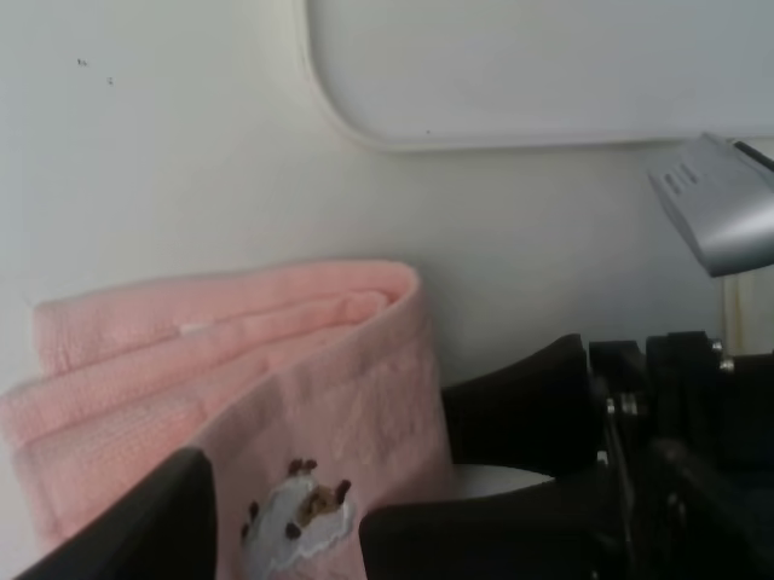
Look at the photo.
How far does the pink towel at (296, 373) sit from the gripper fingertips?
about 60 millimeters
